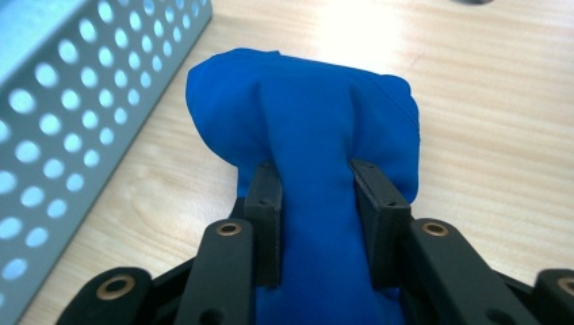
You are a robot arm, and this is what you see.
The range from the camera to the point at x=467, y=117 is 18.9 cm.
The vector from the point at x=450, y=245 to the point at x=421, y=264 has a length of 0.8 cm.
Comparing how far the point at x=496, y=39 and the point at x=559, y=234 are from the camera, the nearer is the point at x=559, y=234.
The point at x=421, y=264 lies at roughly 6.1 cm from the camera.
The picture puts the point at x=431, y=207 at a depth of 16.1 cm.
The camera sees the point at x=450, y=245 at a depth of 6.3 cm.
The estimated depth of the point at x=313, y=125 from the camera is 9.1 cm.
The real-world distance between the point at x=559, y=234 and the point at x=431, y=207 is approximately 6.4 cm.
